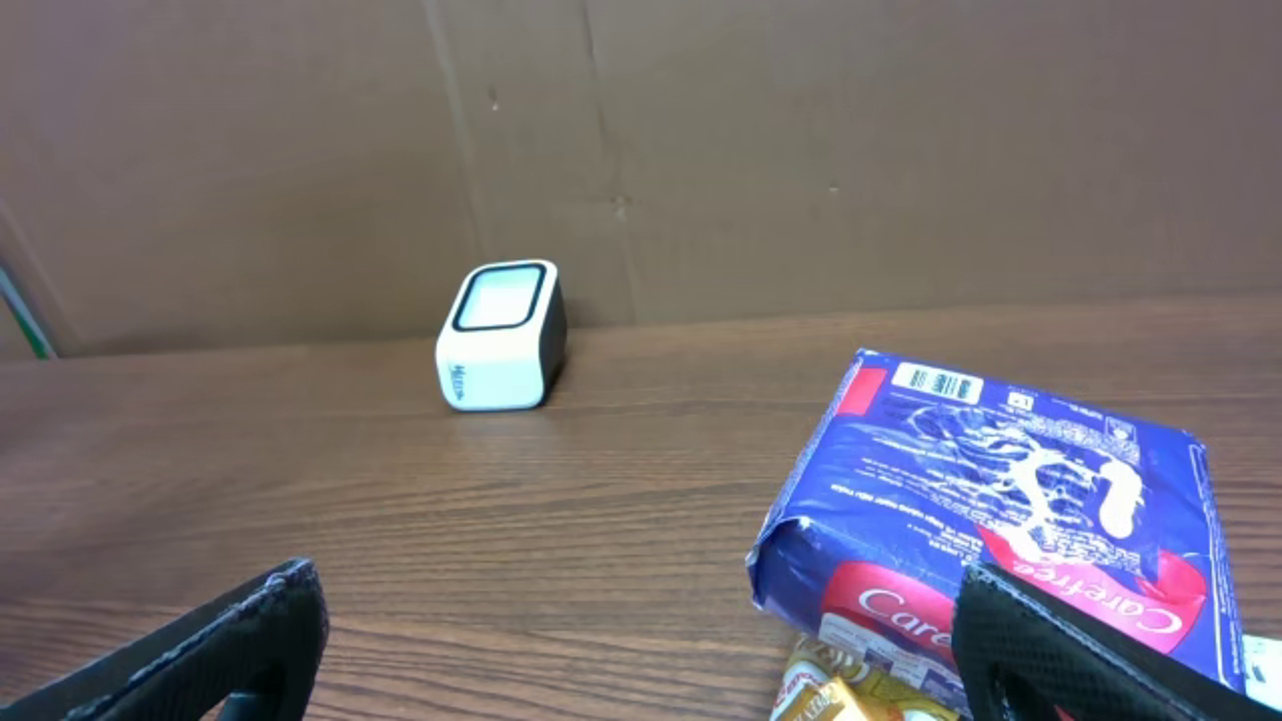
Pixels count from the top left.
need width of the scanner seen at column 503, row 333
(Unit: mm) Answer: 108mm.
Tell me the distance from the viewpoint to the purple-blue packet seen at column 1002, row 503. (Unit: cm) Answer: 21.0cm.
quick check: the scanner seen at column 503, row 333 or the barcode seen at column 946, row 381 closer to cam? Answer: The barcode.
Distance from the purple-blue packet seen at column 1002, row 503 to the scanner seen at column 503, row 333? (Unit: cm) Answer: 39.3cm.
